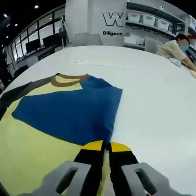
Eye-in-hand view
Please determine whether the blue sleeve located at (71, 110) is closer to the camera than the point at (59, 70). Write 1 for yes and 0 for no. 1
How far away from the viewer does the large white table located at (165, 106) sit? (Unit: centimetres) 16.7 centimetres.
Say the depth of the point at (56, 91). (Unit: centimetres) 21.9 centimetres.
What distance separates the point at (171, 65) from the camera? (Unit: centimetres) 43.9 centimetres.
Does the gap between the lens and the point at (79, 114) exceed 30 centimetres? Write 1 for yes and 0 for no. 0
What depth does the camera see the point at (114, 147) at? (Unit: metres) 0.084 metres.
